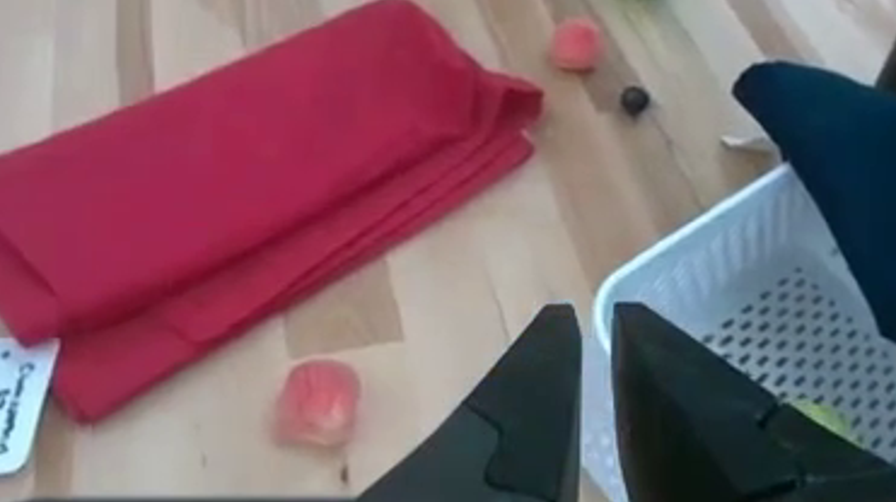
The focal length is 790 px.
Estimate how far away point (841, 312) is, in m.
0.361
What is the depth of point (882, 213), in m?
0.298
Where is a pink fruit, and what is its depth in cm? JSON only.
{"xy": [320, 394], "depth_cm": 28.1}
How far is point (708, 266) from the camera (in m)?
0.318
